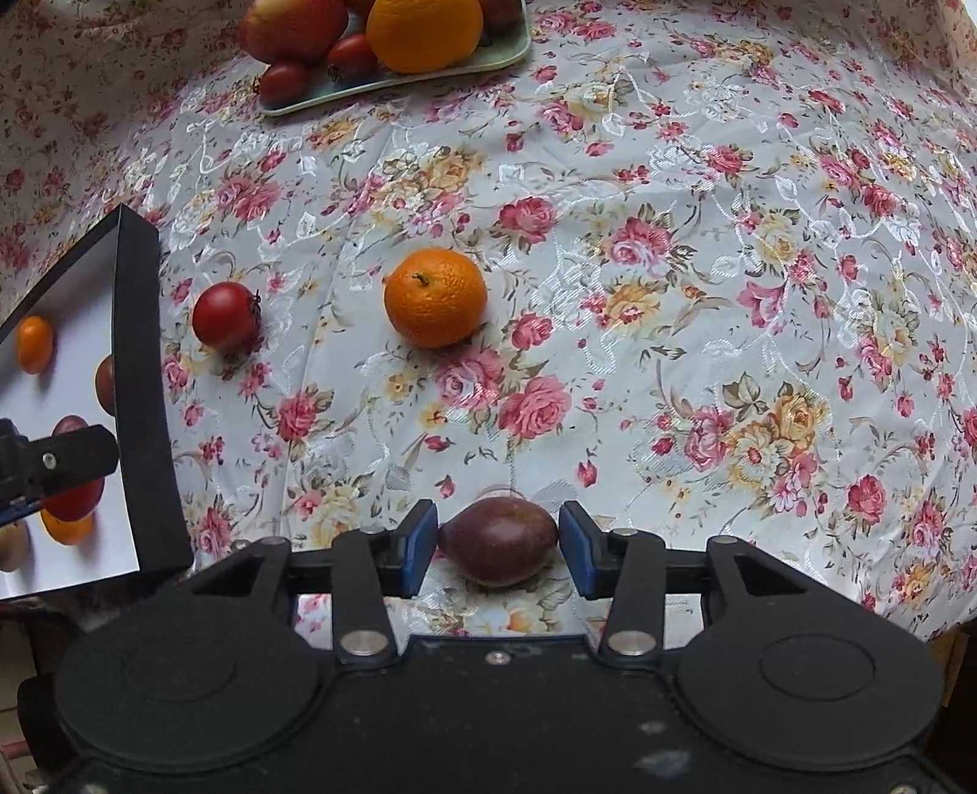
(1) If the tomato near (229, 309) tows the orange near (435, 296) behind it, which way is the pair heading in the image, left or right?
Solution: left
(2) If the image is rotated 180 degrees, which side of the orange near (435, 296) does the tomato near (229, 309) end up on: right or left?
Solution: right
